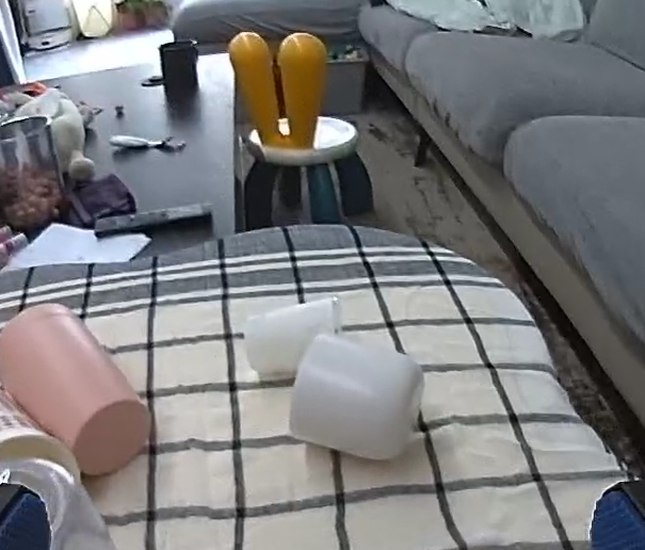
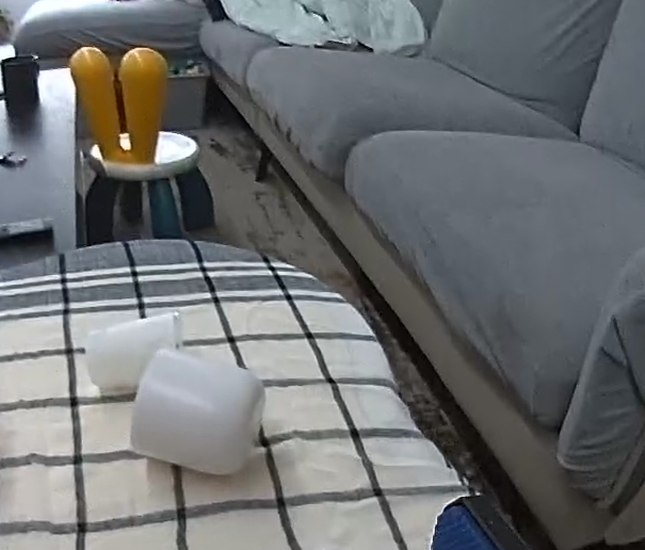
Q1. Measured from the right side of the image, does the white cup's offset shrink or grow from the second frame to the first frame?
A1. Shrink.

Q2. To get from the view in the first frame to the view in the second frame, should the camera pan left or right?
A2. Right.

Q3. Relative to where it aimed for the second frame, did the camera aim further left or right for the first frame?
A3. Left.

